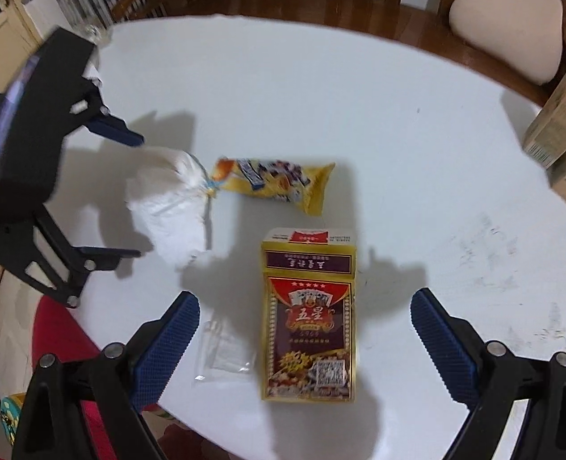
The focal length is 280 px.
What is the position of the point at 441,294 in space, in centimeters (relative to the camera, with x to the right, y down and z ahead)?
(11.5, 4.9, 17.4)

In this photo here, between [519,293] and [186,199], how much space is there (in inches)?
11.13

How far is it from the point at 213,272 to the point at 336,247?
0.102 metres

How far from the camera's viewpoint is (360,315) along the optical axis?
7.08 inches

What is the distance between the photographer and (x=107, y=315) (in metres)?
0.209

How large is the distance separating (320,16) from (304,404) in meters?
1.037

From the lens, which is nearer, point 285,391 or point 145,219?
point 285,391

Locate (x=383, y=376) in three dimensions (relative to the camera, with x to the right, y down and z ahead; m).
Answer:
(0.067, 0.103, 0.162)

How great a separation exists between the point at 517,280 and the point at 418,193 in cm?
11.8

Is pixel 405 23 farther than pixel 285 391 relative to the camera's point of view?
Yes

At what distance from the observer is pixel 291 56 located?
0.291 meters

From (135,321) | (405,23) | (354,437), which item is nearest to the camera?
(354,437)

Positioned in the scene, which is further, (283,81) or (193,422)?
(283,81)

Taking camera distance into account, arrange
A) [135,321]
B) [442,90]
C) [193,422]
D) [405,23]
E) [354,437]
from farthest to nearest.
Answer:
[405,23]
[442,90]
[135,321]
[193,422]
[354,437]

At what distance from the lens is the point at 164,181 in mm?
211

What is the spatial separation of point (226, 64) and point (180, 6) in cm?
114.9

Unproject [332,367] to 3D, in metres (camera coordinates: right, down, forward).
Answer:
(0.029, 0.085, 0.152)

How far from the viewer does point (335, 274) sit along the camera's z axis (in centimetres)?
15.6

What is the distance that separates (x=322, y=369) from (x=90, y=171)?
0.330 meters

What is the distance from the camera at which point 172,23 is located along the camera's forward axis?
1.295ft

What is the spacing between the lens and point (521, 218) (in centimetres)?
18.0

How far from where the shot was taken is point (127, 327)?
0.662 feet

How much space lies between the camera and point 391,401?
154 millimetres
